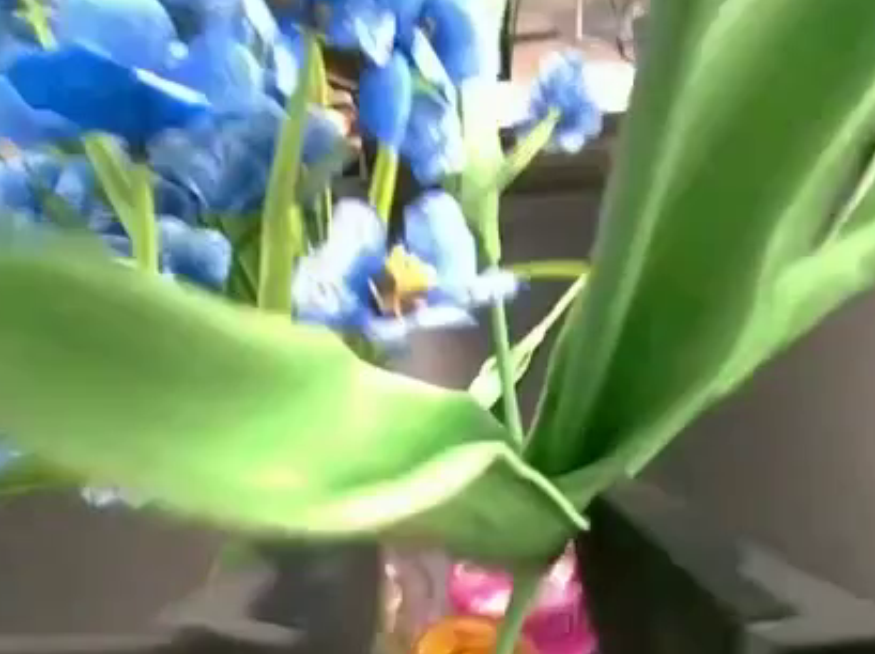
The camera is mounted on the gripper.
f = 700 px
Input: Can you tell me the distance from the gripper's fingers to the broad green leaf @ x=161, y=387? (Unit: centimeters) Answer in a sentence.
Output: From the end effector fingertips to the broad green leaf @ x=161, y=387 it is 5.6 cm.
